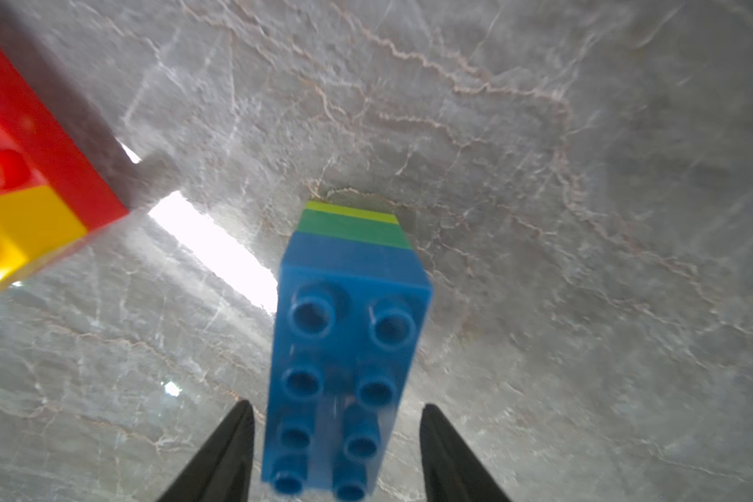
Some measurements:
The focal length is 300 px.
Query: Which way should I jog the tool to line it up with the yellow brick at (3, 235), left or right?
Result: left
Query: whats the distance gripper tips -> the blue brick at (354, 289)
Use millimetres.
Result: 54
Query: In the camera on the hand, the yellow brick at (3, 235) is how much up or down from the gripper center line, in millimetres? Positive means down.
Result: -58
